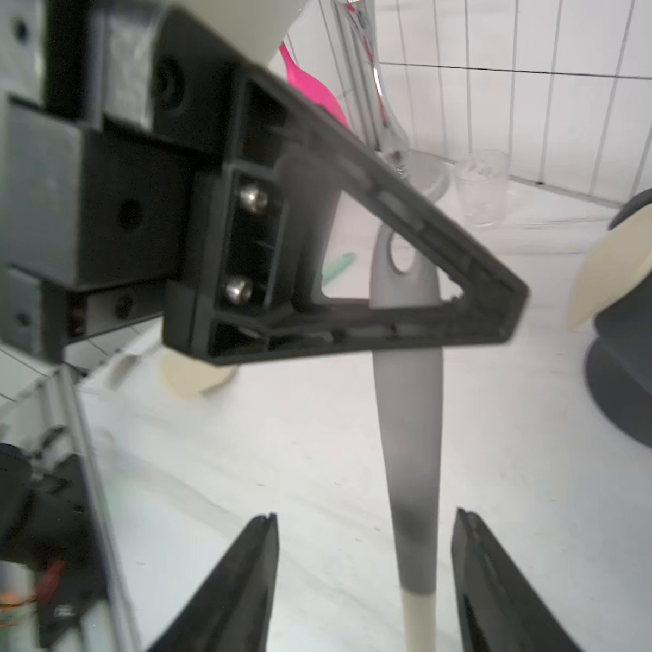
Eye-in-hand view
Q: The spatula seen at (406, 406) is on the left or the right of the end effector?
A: right
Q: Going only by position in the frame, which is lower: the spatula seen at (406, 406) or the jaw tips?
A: the jaw tips
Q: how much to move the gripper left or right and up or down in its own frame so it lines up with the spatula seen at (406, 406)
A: 1.2 cm to the right / 2.0 cm up
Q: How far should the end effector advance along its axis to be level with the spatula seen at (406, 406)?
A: 2.3 cm
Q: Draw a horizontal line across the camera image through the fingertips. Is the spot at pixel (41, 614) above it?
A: no
